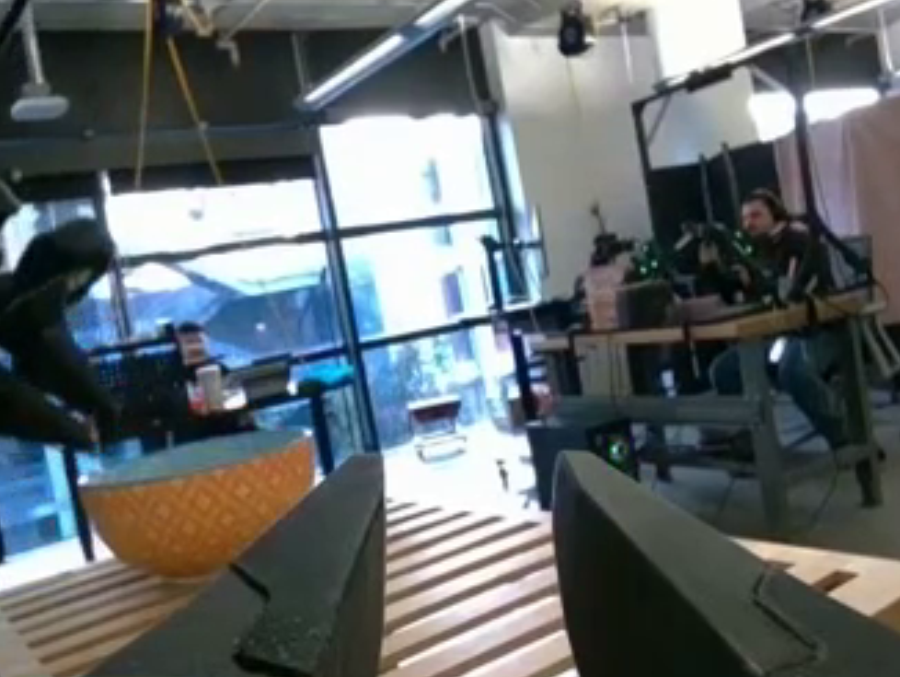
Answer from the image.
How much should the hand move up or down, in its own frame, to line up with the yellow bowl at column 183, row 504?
Move 7 in down.
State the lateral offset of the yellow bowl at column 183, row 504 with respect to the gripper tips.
Roughly 5 in left.
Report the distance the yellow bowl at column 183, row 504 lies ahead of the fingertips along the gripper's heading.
11 in or so.
